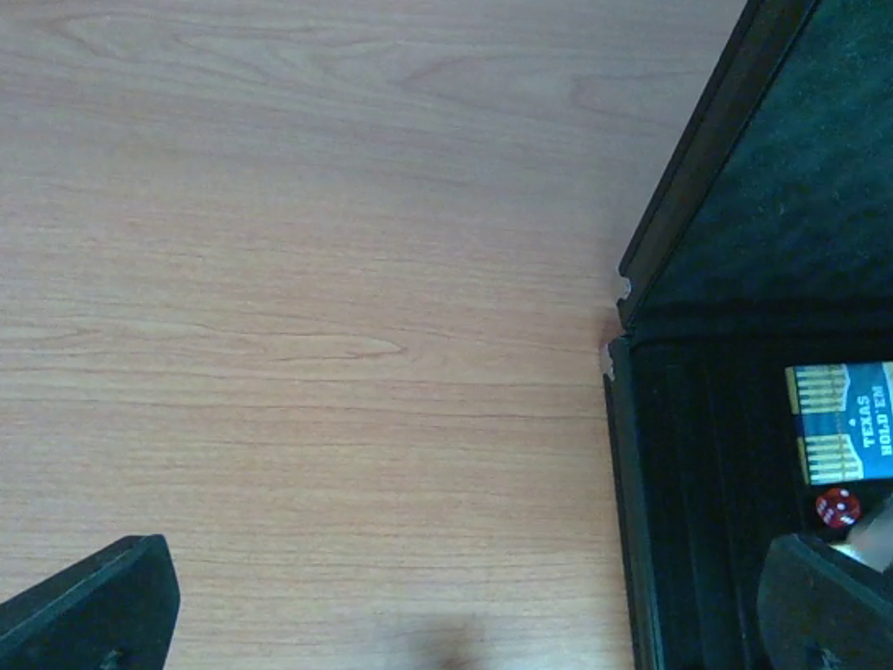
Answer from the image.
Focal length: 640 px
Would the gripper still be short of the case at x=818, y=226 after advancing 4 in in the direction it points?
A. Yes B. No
A.
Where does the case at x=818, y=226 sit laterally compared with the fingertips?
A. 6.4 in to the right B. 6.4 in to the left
A.
